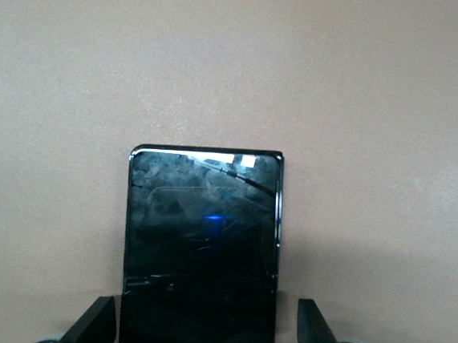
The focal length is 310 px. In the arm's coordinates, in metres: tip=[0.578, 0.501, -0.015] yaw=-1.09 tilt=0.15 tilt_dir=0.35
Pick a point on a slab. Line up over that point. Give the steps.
Slab: pixel (202, 273)
Where the gripper would land: (209, 306)
Gap right in the picture ~ -0.002 m
Gap up in the picture ~ 0.022 m
Picture right, in the arm's axes = (cos(yaw), sin(yaw)) = (cos(-1.09), sin(-1.09)) = (0.462, -0.887)
Picture up, in the arm's axes = (-sin(yaw), cos(yaw)) = (0.887, 0.462)
Move = gap right * picture right + gap up * picture up = -0.002 * (0.462, -0.887) + 0.022 * (0.887, 0.462) = (0.019, 0.012) m
Goal = tip + move = (0.578, 0.501) + (0.019, 0.012) = (0.597, 0.513) m
Length of the move = sqrt(0.019**2 + 0.012**2) = 0.022 m
Lined up already (within 0.02 m)? 0.022 >= 0.02, so no
